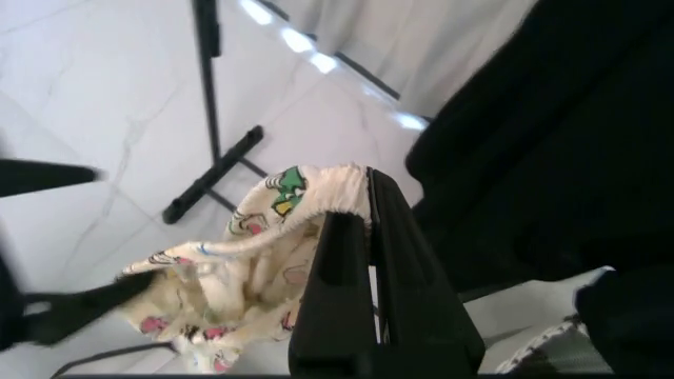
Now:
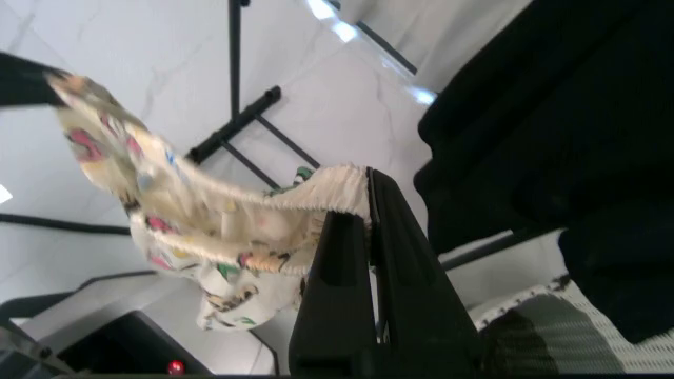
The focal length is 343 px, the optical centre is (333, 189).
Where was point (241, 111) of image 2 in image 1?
[223, 154]
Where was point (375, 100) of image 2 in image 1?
[360, 130]
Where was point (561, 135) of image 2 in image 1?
[563, 183]
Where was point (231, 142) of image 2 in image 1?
[214, 188]
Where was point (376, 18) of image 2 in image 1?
[354, 47]
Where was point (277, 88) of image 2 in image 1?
[258, 128]
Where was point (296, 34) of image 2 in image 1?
[274, 69]
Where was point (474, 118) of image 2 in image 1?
[464, 156]
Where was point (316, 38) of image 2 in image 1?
[295, 72]
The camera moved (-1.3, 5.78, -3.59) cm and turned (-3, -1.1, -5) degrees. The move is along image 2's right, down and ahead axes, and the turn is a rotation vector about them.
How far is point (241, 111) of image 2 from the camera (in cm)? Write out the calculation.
In image 1: (223, 154)
Lens distortion: small
With the camera's turn undone = (223, 154) rotated by (3, 1.1, 5) degrees = (234, 127)
Disparity in y = 127 − 111 = 16 px
Pixels from centre = 127 − 189 = -62 px
Depth = (focal length × move down − pixels from centre × move ahead) / disparity = (343 × 5.78 − (-62) × (-3.59)) / 16 = (1982.54 − 222.58) / 16 = 1759.96 / 16 = 110.0 cm
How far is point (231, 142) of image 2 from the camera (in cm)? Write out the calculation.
In image 1: (214, 188)
Lens distortion: small
With the camera's turn undone = (214, 188) rotated by (3, 1.1, 5) degrees = (222, 160)
Disparity in y = 160 − 142 = 18 px
Pixels from centre = 160 − 189 = -29 px
Depth = (focal length × move down − pixels from centre × move ahead) / disparity = (343 × 5.78 − (-29) × (-3.59)) / 18 = (1982.54 − 104.11) / 18 = 1878.43 / 18 = 104.4 cm
